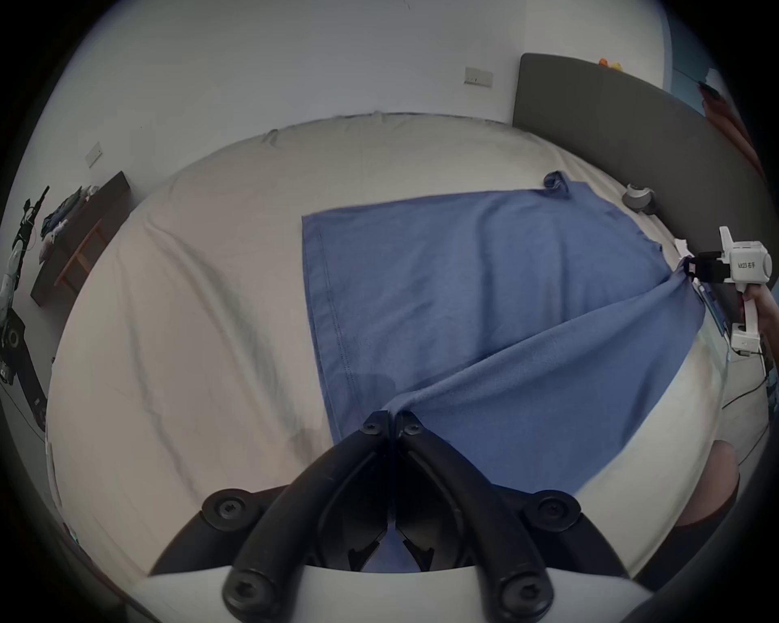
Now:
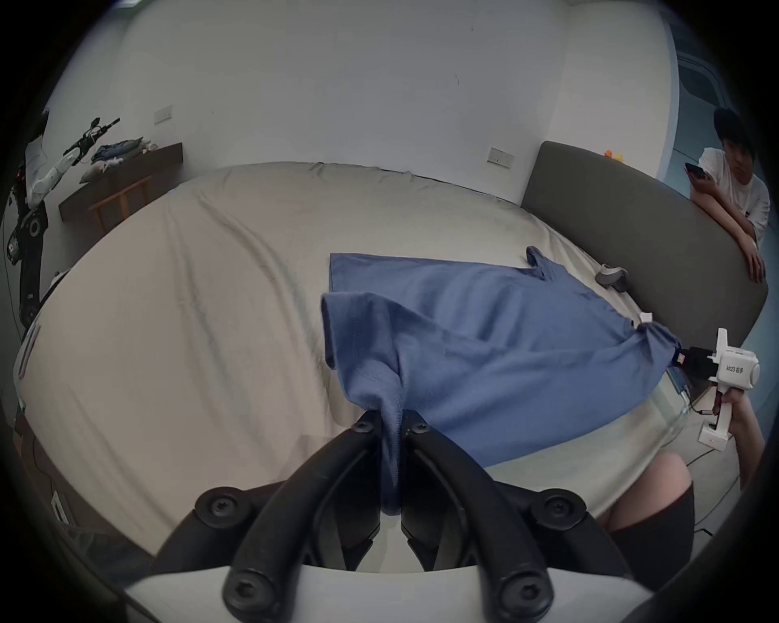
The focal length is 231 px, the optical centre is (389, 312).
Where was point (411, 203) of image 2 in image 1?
[391, 143]
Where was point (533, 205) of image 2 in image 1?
[526, 122]
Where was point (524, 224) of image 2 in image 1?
[528, 145]
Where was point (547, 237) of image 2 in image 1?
[559, 158]
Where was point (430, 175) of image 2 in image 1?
[403, 109]
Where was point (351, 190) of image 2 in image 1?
[313, 148]
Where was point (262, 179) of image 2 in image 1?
[209, 173]
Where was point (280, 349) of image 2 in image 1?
[263, 456]
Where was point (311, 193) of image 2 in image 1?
[264, 168]
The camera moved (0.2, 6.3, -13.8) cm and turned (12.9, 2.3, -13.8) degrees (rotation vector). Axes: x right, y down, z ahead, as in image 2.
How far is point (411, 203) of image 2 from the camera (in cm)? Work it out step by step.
In image 1: (391, 143)
Lens distortion: too large to triangulate
Estimated depth ≈ 72.2 cm
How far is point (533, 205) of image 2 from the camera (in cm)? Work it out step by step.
In image 1: (526, 122)
Lens distortion: too large to triangulate
Estimated depth ≈ 114.5 cm
